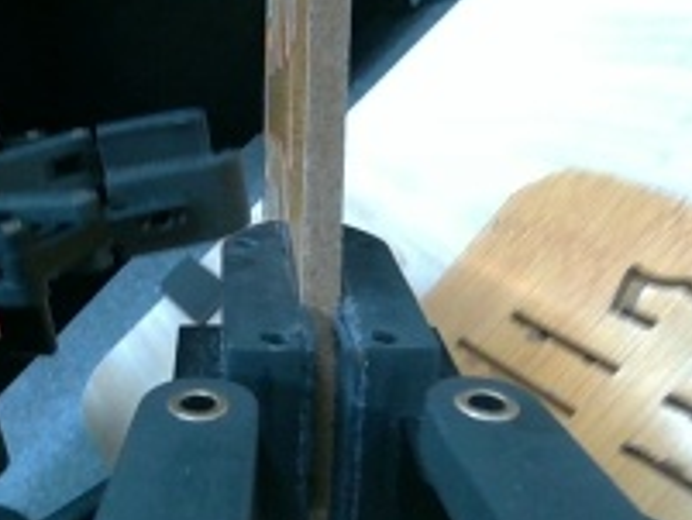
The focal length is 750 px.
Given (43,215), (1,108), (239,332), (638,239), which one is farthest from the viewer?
(1,108)

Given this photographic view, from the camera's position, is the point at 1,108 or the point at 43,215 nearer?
the point at 43,215

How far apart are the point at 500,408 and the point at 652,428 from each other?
11.9cm

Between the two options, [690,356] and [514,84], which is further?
[514,84]

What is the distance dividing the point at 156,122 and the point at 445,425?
202 millimetres

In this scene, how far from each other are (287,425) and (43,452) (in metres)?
1.480

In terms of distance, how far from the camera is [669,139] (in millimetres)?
244

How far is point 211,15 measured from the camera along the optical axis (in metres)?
1.205

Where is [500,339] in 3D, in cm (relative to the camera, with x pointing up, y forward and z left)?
(-2.2, 21.6, -4.2)

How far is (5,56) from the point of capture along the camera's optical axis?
103.5 centimetres

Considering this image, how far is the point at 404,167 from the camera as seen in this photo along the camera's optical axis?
30.2cm

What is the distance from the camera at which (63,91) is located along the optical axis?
43.47 inches

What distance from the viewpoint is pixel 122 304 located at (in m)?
1.541

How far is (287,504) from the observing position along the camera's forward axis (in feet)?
0.272

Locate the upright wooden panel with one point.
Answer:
(308, 32)

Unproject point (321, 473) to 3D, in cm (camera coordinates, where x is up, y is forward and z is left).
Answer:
(-2.4, 8.5, 0.3)

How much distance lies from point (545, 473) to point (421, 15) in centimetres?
167.6

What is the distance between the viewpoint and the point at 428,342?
81 mm
